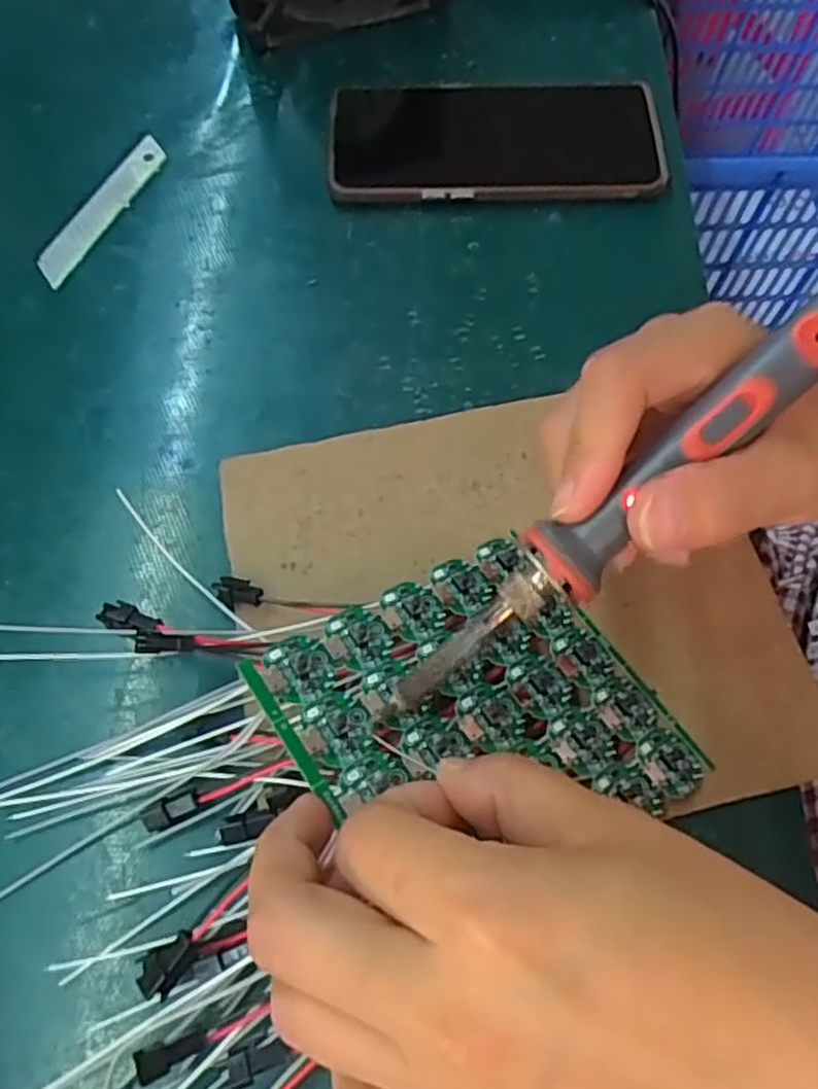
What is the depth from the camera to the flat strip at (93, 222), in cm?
36.9
